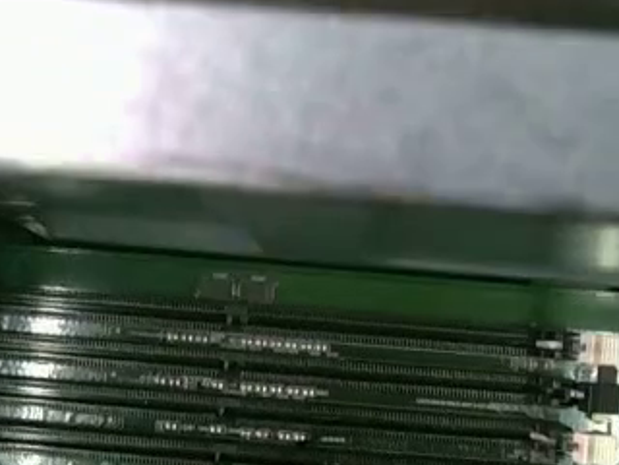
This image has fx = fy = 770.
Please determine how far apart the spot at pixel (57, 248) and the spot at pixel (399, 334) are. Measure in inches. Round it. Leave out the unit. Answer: 3
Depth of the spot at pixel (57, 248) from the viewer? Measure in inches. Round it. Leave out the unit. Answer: 7
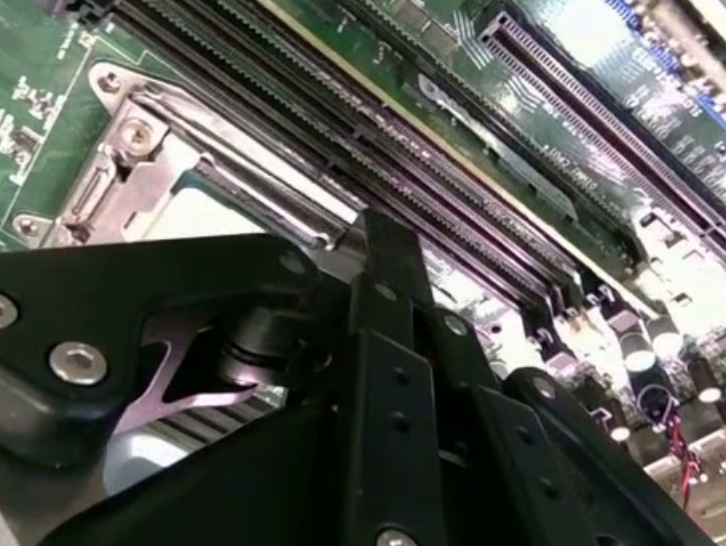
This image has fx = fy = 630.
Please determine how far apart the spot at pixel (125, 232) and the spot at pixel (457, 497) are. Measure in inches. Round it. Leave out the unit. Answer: 5
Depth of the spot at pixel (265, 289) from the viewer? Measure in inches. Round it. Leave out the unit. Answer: 4
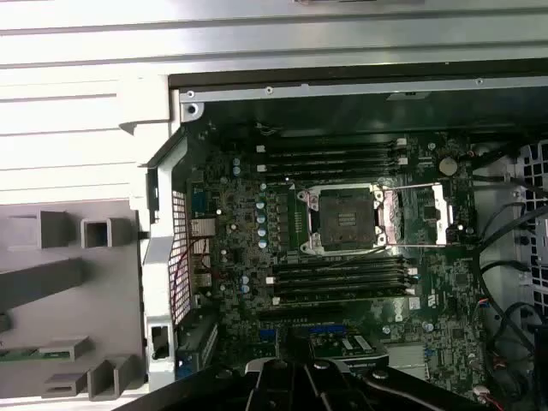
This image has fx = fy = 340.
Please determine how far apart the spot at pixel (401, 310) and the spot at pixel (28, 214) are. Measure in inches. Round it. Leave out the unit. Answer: 16
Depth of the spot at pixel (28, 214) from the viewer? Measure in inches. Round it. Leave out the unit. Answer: 13
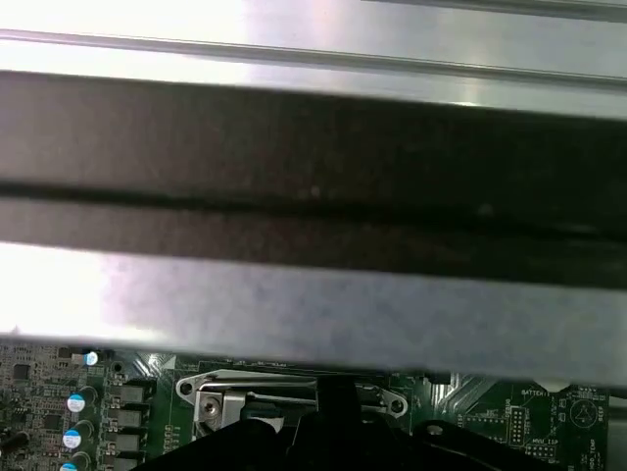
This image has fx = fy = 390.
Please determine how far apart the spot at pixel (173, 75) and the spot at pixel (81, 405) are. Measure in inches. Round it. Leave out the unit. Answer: 6
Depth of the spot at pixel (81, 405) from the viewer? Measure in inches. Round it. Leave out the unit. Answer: 7
